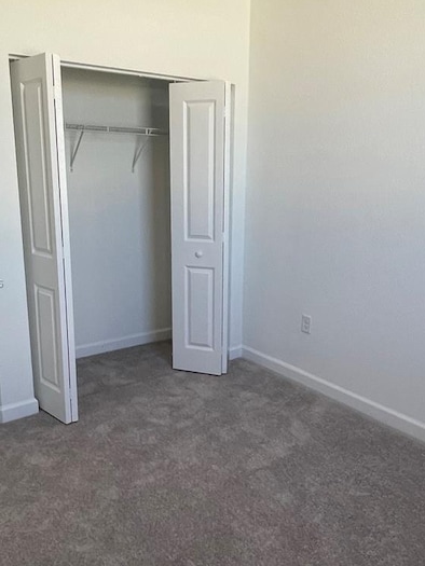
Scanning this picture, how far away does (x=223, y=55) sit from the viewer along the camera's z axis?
365cm

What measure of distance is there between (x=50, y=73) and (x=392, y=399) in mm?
2704

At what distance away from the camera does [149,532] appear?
7.08 ft

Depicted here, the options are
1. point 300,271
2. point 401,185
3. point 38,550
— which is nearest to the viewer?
point 38,550

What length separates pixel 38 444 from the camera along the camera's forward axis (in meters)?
2.82

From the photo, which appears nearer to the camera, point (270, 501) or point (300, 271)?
point (270, 501)

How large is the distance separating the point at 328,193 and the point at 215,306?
1.15 metres

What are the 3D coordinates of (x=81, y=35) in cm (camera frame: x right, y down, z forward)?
(-79, -149, 300)

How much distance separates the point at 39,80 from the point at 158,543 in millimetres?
2368

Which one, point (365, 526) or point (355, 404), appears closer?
point (365, 526)

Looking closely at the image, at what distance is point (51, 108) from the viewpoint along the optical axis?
265 centimetres

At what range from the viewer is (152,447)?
2815 millimetres

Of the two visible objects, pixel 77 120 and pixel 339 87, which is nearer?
pixel 339 87

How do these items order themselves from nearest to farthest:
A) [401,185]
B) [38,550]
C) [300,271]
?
[38,550]
[401,185]
[300,271]

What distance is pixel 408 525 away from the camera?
2.23m

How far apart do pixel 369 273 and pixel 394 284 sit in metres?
0.18

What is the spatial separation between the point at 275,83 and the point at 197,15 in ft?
2.32

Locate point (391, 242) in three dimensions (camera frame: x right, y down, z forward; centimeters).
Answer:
(105, -24, 296)

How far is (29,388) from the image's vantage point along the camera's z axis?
10.4ft

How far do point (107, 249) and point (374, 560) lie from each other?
301 cm

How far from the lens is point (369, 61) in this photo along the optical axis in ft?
9.65

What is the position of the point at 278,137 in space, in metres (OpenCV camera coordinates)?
(0.48, -1.05, 3.62)

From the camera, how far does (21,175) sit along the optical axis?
9.81 feet
